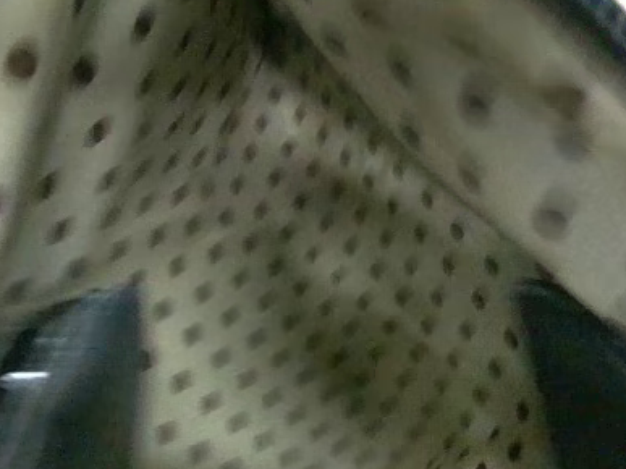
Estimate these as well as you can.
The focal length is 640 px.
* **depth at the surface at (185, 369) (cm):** 12
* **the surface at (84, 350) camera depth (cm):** 7
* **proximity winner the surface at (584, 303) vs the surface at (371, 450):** surface at (584, 303)
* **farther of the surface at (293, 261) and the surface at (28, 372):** surface at (293, 261)
